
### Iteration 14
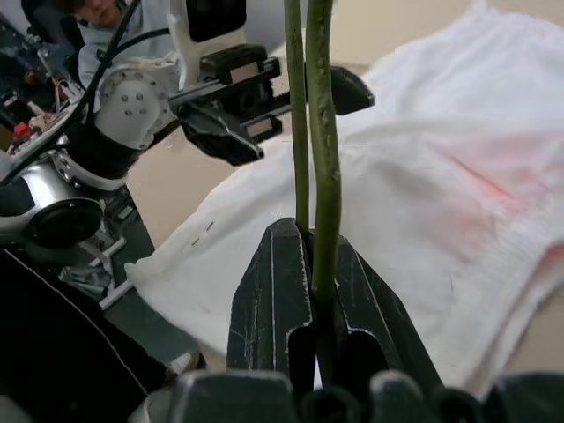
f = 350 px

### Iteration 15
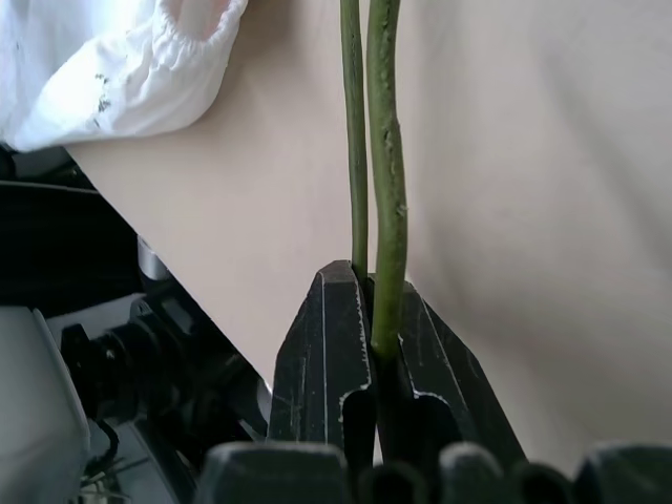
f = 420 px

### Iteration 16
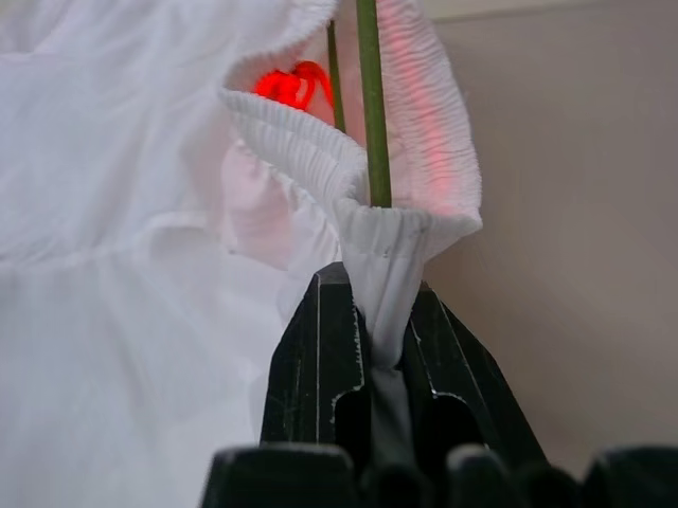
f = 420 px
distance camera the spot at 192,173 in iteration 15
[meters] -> 0.199 meters
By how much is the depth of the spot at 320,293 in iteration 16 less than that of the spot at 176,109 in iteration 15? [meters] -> 0.110 meters
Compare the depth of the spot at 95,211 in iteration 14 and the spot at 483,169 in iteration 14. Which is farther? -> The spot at 95,211 in iteration 14
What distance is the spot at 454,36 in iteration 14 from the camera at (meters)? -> 0.423 meters
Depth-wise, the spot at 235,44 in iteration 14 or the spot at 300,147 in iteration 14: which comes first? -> The spot at 300,147 in iteration 14
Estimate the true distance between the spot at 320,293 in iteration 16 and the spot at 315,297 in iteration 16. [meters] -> 0.001 meters
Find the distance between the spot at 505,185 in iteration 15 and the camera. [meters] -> 0.107 meters
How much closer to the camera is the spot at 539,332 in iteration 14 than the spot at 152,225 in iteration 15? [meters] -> 0.041 meters
